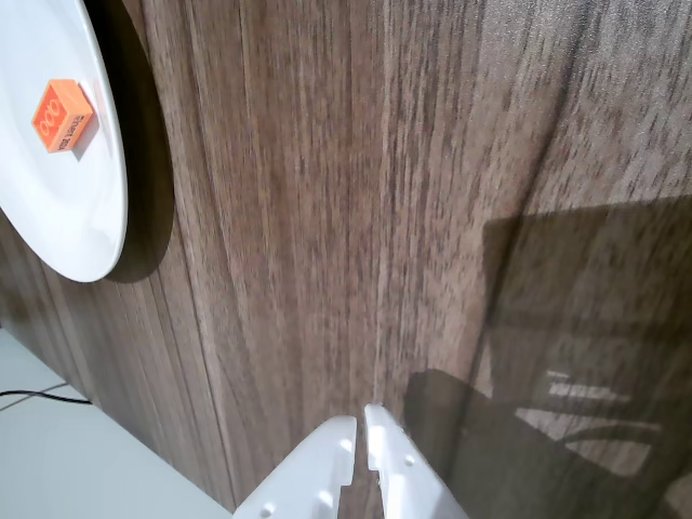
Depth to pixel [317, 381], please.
17.4 cm
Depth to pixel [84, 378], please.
38.7 cm
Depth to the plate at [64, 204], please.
24.2 cm
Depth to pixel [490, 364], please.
12.2 cm
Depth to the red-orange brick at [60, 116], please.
17.6 cm
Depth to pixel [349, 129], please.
11.8 cm
